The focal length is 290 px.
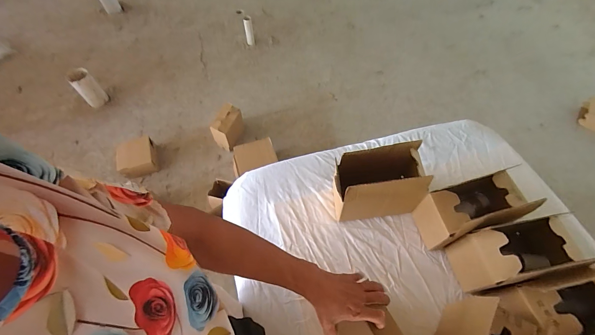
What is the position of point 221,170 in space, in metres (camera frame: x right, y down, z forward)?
(-0.401, 0.017, 1.521)

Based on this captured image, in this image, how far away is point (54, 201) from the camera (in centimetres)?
20.5

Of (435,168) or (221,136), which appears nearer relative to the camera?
(435,168)

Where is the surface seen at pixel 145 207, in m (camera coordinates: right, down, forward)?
(-0.155, 0.041, 0.293)

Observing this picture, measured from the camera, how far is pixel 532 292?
0.488 meters

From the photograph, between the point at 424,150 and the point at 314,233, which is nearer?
the point at 314,233

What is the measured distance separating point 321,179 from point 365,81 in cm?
135.2

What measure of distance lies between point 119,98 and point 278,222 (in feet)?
5.490

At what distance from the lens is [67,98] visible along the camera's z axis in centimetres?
180.2

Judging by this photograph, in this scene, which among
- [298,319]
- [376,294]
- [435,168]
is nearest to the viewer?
[376,294]

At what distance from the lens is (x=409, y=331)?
56.3cm

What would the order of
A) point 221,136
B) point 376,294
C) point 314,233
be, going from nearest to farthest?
1. point 376,294
2. point 314,233
3. point 221,136

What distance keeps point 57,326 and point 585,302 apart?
2.619 ft

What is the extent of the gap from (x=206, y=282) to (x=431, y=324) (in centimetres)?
49.3

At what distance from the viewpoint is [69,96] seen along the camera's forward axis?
1805 mm

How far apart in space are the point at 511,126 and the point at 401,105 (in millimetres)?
644

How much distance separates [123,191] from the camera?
0.918 feet

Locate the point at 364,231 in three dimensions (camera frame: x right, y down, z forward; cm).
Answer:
(15.5, 15.0, 67.2)

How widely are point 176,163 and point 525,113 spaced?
6.551ft

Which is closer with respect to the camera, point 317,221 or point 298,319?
point 298,319

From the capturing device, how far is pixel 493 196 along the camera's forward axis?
644 millimetres

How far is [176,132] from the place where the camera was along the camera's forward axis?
1.610 metres

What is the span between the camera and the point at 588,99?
179.2cm
